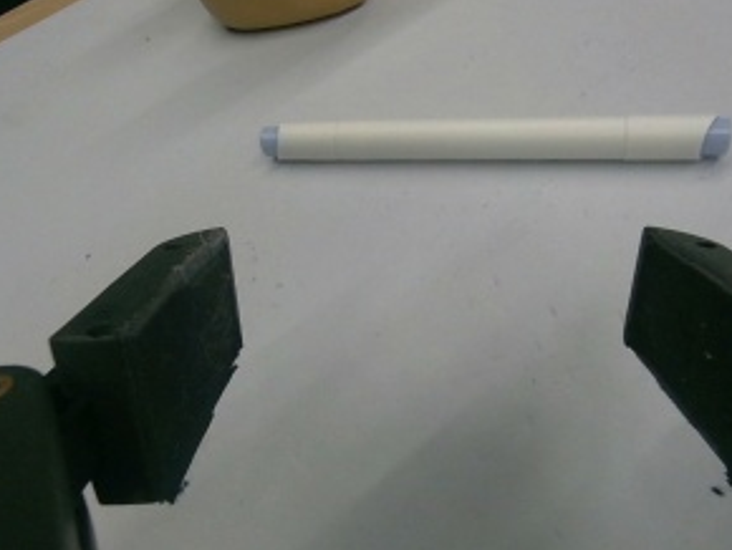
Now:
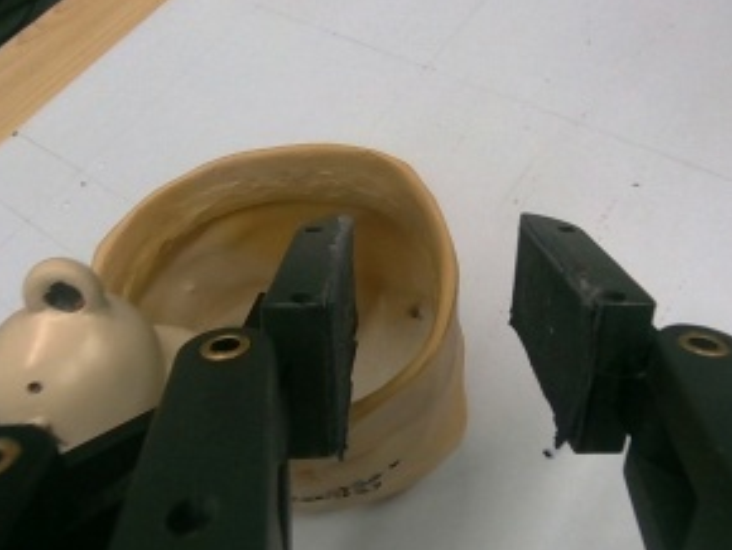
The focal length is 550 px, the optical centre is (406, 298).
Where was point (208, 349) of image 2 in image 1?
on the gripper
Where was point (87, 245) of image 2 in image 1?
out of view
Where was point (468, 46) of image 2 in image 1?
out of view
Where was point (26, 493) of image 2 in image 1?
on the gripper
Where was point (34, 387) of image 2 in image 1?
out of view
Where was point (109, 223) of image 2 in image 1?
out of view
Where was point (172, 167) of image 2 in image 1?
out of view
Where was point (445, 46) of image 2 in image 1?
out of view
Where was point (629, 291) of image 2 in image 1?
on the gripper
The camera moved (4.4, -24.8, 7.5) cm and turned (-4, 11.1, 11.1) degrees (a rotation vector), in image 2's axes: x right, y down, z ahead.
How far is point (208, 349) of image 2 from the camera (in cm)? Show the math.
In image 1: it moves with the camera, so can't triangulate
Depth ≈ 7.6 cm
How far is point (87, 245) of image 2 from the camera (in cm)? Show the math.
In image 1: out of view, so can't triangulate
Depth ≈ 21.8 cm
